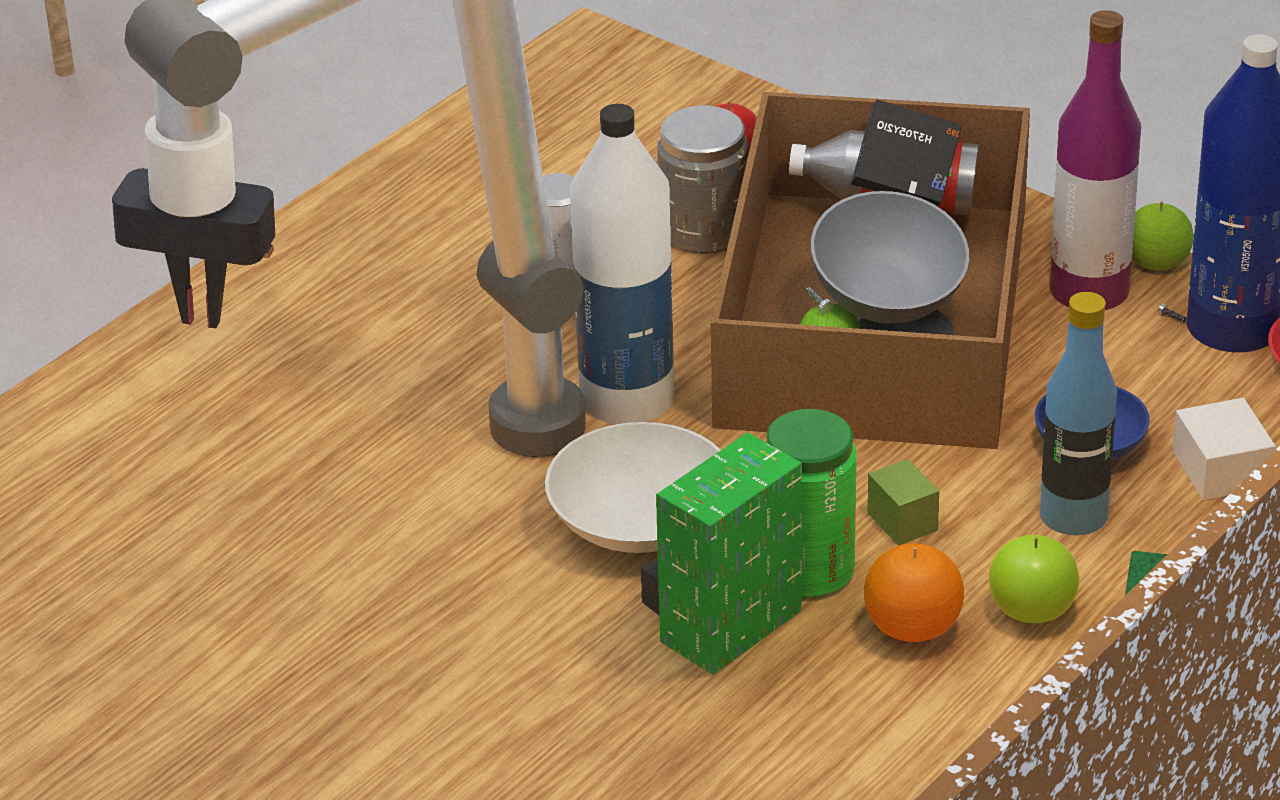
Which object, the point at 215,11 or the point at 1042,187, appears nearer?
the point at 215,11

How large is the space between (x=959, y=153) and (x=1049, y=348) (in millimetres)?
219

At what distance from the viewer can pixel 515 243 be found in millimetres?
3077

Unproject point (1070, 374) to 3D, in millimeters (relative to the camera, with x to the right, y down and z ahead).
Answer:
(366, -22, 3012)

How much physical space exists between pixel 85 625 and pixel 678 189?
0.74 m

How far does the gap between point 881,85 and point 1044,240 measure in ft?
5.15

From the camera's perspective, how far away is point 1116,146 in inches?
127.84

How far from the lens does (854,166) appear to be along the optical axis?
11.163ft

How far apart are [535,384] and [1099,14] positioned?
0.61 meters

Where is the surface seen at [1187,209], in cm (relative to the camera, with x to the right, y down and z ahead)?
(73.2, -25.5, 473.7)

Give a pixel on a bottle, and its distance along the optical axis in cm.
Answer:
(623, 276), 313.9 cm

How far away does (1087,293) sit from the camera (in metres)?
2.99

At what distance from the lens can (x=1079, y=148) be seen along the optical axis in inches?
128.13

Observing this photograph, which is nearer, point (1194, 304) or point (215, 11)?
point (215, 11)

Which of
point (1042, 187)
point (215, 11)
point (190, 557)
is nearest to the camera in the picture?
point (215, 11)

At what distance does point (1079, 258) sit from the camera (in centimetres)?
332.6

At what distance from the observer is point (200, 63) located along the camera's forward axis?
276.1 centimetres

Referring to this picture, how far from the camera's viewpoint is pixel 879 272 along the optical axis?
3317 millimetres
